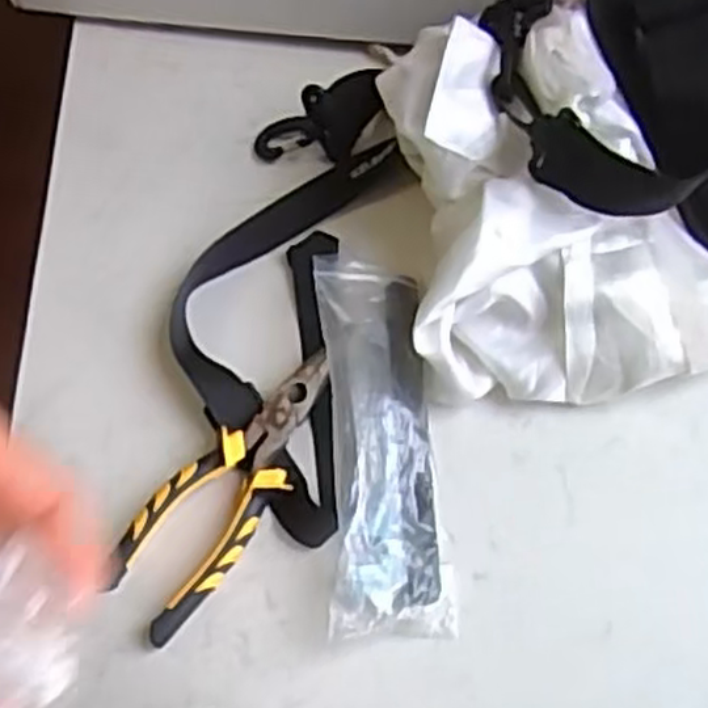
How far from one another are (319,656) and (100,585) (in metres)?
0.12

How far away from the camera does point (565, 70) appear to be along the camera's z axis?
495 millimetres

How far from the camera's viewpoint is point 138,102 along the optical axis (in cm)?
66.2

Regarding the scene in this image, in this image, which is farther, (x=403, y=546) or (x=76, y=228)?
(x=76, y=228)

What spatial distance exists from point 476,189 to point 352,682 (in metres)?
0.27

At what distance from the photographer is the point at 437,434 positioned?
53.6 centimetres

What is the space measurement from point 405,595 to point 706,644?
0.16 m

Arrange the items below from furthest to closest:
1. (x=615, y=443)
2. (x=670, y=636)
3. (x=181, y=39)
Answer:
1. (x=181, y=39)
2. (x=615, y=443)
3. (x=670, y=636)

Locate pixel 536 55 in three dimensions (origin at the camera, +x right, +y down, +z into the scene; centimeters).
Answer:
(9.8, -15.9, 50.4)

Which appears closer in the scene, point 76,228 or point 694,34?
point 694,34

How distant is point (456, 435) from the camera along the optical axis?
53.5 cm

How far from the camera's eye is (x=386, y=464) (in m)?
0.50

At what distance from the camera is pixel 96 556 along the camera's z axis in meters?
0.50

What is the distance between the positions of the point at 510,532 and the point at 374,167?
0.25 metres

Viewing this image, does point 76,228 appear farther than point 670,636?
Yes

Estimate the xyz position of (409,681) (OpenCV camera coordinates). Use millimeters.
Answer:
(29, 170, 478)

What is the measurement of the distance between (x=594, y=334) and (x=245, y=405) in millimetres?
200

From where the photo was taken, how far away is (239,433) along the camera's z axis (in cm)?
52.3

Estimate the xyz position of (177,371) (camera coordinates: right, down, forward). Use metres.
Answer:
(-0.105, 0.011, 0.569)

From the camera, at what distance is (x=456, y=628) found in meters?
0.49

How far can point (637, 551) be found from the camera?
496 millimetres

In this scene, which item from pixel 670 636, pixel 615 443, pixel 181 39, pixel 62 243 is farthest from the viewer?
pixel 181 39
